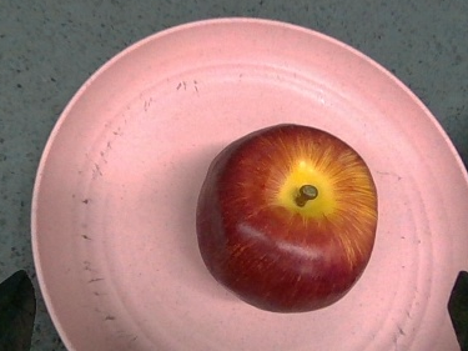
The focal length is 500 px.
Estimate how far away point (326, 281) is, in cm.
18.6
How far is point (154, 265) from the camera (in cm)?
24.2
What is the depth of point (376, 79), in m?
0.28
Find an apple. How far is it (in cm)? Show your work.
Position in the image: (286, 206)
Edge pixels: (287, 124), (287, 311)
Span in the image = 311 - 124 = 187 px
Real span: about 7.5 cm
Distance = focal length * real span / span in the image = 500 * 7.5 / 187 = 20.1 cm
